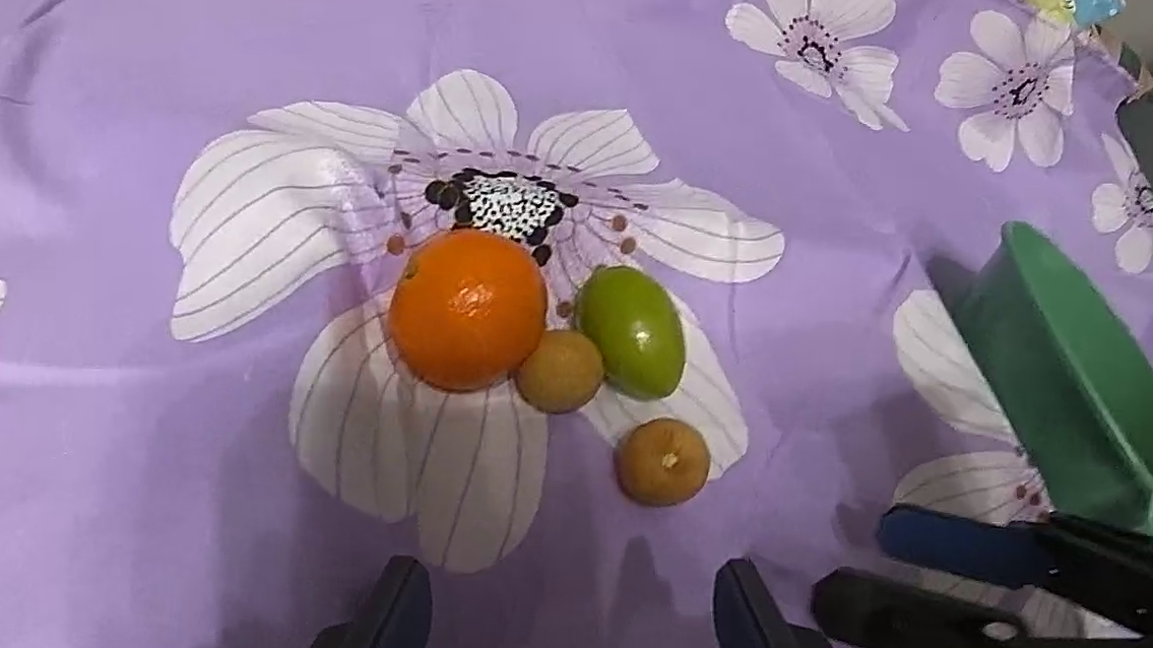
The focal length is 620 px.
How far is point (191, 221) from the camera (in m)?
0.158
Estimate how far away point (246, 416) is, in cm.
13.2
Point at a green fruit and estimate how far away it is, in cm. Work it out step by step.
Position in the image: (637, 330)
Edges: (598, 270), (672, 392)
Size in the image = √((672 - 598)² + (392 - 270)²) = 143 px
Actual size ≈ 4.6 cm
Distance = focal length × actual size / size in the image = 620 × 4.6 / 143 = 19.9 cm
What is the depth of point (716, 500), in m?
0.199
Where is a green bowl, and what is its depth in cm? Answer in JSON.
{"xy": [1083, 398], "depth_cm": 20.3}
